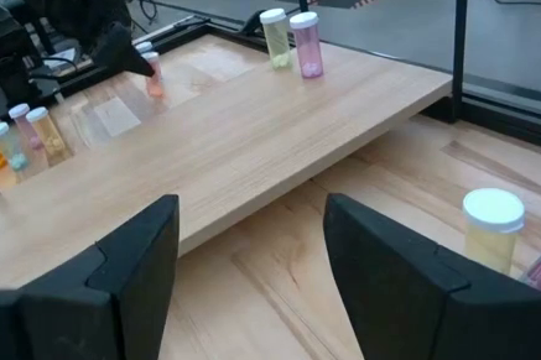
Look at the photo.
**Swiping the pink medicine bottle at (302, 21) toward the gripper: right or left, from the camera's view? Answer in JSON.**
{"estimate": "left"}

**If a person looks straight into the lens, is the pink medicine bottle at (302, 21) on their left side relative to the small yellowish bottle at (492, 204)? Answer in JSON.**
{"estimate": "no"}

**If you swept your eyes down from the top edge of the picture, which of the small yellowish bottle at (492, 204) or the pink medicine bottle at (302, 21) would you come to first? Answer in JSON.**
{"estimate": "the pink medicine bottle"}

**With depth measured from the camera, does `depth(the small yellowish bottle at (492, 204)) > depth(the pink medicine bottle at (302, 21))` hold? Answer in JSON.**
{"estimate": "no"}

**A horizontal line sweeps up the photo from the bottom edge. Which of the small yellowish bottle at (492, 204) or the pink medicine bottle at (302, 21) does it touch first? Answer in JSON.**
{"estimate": "the small yellowish bottle"}

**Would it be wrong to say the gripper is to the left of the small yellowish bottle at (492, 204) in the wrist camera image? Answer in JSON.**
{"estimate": "no"}

